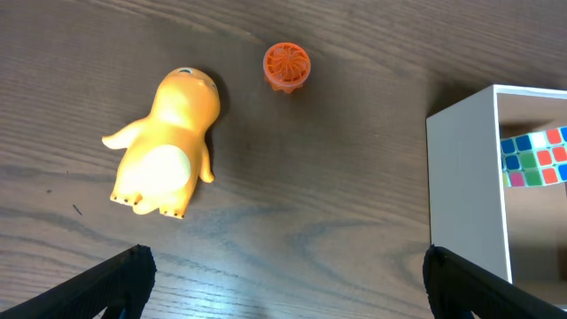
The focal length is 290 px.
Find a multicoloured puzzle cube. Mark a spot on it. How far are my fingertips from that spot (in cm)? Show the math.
Where the fingertips would meet: pixel (283, 262), depth ≈ 9.5 cm
Multicoloured puzzle cube: pixel (534, 151), depth ≈ 29.7 cm
Ahead = object depth - fingertip depth = 29.7 - 9.5 = 20.2 cm
Right of the fingertips ≈ 26.1 cm
Down from the fingertips ≈ -4.3 cm
Total distance = sqrt(ahead^2 + right^2 + down^2) = sqrt(20.2^2 + 26.1^2 + (-4.3)^2) = 33.3 cm
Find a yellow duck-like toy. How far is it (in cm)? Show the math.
Location: (166, 159)
Edge pixels: (154, 209), (164, 79)
Size in the image = sqrt((164 - 154)^2 + (209 - 79)^2) = 130 px
Physical size ≈ 11.4 cm
Distance from the camera = focal length * physical size / size in the image = 290 * 11.4 / 130 = 25.4 cm
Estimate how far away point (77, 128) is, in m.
0.296
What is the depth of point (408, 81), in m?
0.353
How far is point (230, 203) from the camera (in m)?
0.303
